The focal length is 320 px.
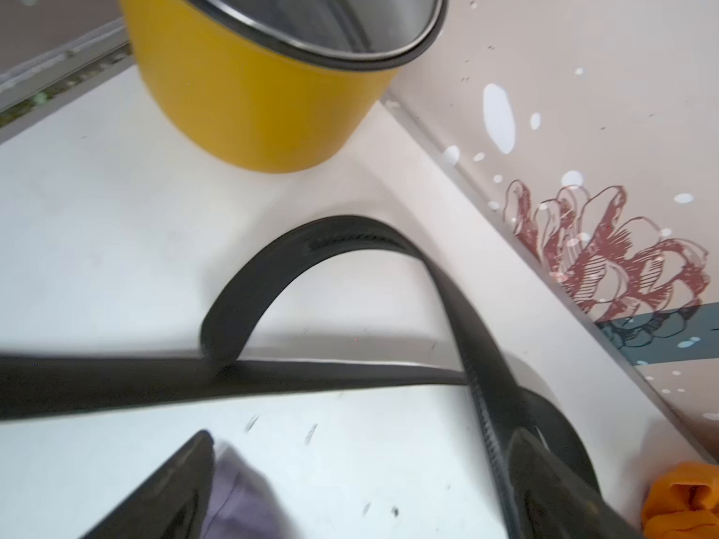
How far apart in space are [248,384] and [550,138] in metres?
0.320

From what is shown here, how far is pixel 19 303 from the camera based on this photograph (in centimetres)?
16.3

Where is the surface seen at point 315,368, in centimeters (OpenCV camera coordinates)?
(-3.1, 6.5, 22.3)

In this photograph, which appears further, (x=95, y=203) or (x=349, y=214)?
(x=349, y=214)

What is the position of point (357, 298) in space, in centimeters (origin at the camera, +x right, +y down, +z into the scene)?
(-0.2, 2.2, 25.0)

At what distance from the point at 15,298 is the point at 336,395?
187mm

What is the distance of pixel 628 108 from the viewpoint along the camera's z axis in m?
0.249

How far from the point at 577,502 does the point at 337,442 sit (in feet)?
0.583

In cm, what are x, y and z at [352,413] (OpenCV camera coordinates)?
(-0.5, 9.7, 23.0)

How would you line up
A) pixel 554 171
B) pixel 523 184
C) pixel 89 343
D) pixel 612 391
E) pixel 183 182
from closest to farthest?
pixel 89 343 < pixel 183 182 < pixel 554 171 < pixel 523 184 < pixel 612 391

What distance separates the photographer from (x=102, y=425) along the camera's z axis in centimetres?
16.8

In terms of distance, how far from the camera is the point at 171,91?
0.574 ft

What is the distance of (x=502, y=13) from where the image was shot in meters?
0.246

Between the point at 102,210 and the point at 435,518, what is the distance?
11.83 inches

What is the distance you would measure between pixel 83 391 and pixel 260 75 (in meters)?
0.172

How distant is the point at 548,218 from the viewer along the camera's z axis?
0.350 m

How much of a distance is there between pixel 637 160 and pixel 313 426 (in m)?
0.333

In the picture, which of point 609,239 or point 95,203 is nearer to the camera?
point 95,203

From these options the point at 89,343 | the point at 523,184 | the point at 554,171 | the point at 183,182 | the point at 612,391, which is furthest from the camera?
the point at 612,391

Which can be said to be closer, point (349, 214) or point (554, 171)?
point (349, 214)

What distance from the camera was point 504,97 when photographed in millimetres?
289

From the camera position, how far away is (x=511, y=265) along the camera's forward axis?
1.110ft

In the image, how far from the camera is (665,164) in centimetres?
26.2
